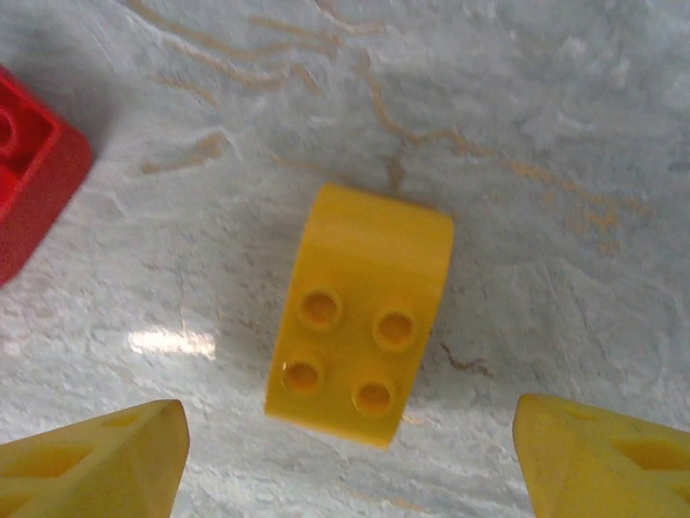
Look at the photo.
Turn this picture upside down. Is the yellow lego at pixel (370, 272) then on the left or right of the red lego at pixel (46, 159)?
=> left
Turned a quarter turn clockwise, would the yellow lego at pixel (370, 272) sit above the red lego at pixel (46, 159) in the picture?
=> no
